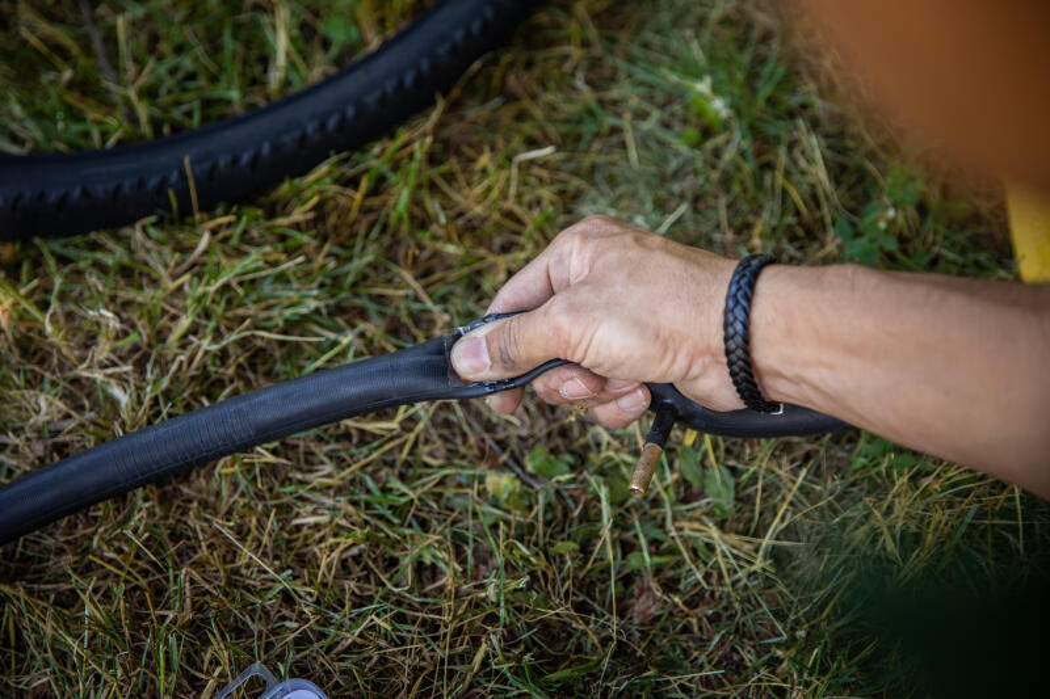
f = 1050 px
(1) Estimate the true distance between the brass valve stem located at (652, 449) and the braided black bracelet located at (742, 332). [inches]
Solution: 2.7
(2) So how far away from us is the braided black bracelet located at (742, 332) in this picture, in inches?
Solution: 16.6
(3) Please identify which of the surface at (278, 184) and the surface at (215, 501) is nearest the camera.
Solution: surface at (215, 501)
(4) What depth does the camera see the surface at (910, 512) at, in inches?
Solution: 20.4
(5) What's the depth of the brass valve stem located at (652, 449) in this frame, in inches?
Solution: 17.8
